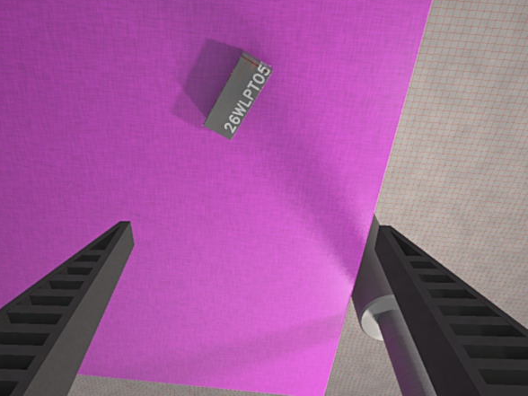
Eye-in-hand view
### Quick one: lateral offset from the jaws to the point at 180,106 (metres)? A rough figure will do.
Probably 0.08 m left.

### Relative to the fingertips, is the point at 199,290 or the box located at 238,95 nearer?
Pretty sure it's the box located at 238,95.

### What's the left-right separation from the fingertips to the point at 70,77 (metres)? A rough figure will do.
Something like 0.20 m left.

